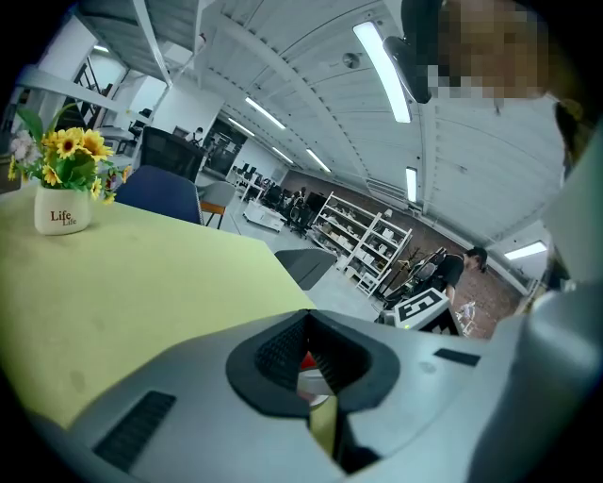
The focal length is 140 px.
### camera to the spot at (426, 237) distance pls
328.5 centimeters

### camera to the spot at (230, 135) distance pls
411.6 centimeters

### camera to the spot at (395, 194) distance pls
363.4 centimeters

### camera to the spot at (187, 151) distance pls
62.9 centimeters

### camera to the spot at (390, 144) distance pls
223.7 centimeters

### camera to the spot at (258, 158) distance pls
448.3 centimeters

